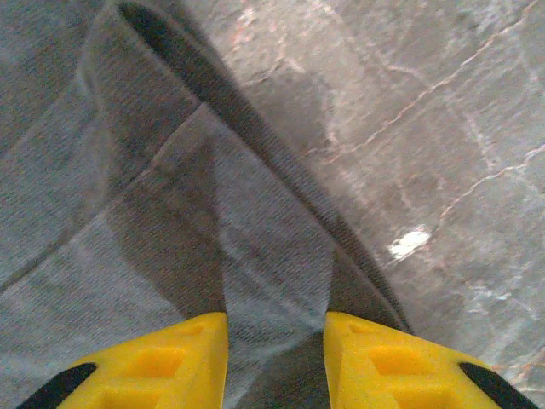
Relative to where the hand is now, is the cloth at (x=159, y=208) left or right?
left

What advance is still needed to bring the fingertips level with the cloth in cm? Number only.
1.1

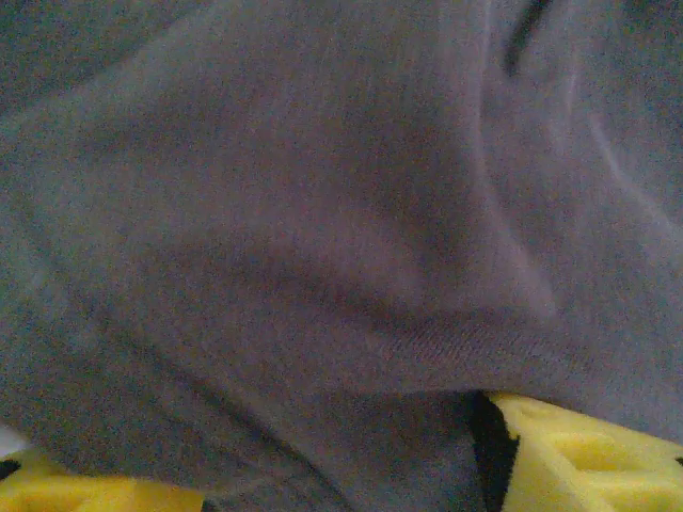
What advance is still needed to bring the fingertips level with the cloth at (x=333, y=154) in cm? Number only.
1.7

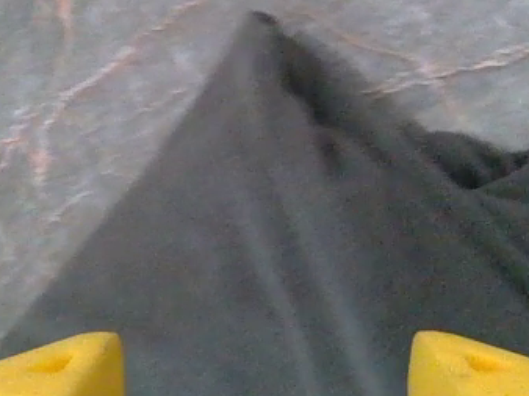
What advance is still needed to bring the fingertips level with the dark cloth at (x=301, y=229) in cm? Number only.
9.9

